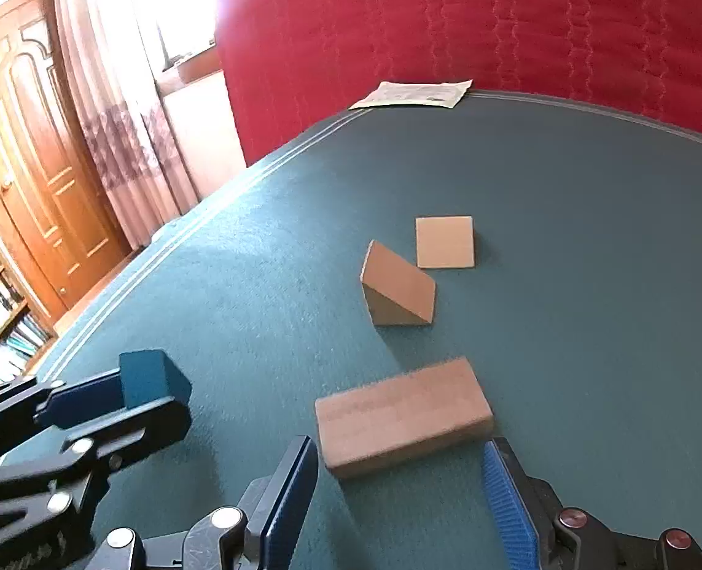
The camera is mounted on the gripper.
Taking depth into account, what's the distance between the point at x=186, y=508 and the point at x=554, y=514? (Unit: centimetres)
13.6 cm
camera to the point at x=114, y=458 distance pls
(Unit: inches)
3.9 in
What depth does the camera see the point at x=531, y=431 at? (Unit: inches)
4.6 in
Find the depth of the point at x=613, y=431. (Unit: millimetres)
105 mm
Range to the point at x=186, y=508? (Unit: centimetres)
12.4 cm
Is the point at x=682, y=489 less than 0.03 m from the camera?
no
